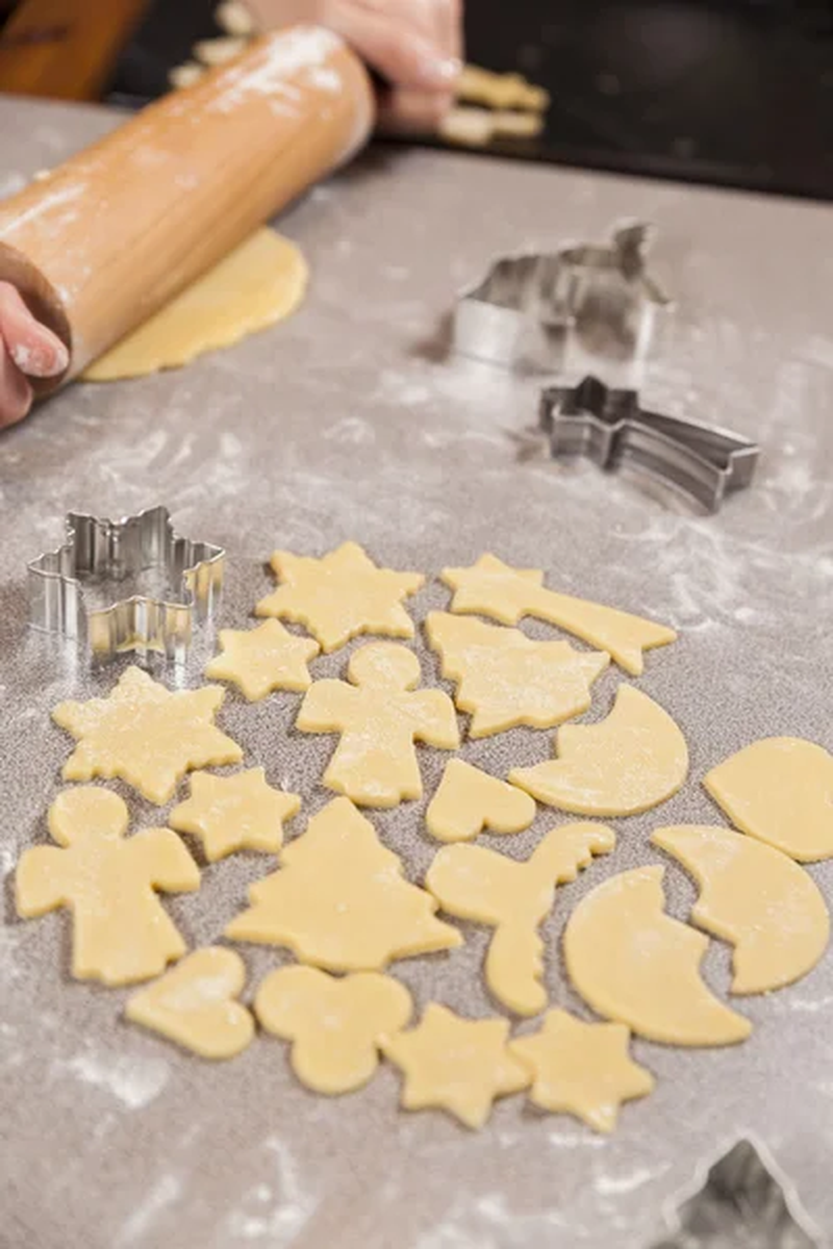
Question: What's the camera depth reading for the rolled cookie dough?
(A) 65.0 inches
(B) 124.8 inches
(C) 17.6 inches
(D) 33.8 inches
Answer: (D)

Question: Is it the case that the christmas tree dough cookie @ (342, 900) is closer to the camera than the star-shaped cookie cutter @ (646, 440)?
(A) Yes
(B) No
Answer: (A)

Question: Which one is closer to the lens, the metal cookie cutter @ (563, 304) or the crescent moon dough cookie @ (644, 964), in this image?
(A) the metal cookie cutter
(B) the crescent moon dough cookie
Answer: (B)

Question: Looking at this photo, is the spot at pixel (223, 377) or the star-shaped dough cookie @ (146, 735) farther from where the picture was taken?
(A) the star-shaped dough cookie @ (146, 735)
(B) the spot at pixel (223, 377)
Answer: (B)

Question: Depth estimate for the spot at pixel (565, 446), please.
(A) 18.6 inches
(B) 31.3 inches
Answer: (B)

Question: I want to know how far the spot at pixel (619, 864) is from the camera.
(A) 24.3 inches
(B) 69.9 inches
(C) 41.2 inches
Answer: (A)

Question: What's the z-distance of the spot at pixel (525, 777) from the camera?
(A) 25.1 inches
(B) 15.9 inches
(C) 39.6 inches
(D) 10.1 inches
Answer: (A)

